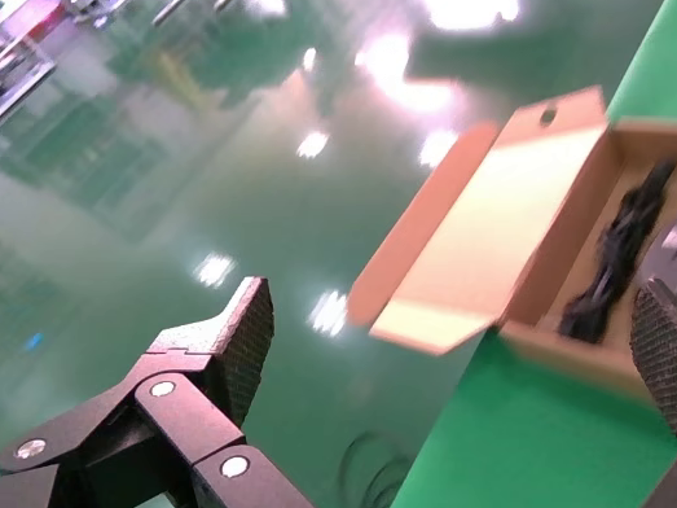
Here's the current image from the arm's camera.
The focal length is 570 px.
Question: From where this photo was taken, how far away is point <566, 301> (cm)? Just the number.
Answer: 48.9

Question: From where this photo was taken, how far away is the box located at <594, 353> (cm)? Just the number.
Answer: 40.1

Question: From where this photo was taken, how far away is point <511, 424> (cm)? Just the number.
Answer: 45.9

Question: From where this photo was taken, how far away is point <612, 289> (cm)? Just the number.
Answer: 45.3

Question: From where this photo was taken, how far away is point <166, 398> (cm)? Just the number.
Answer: 10.9

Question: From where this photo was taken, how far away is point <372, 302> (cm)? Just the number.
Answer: 63.0

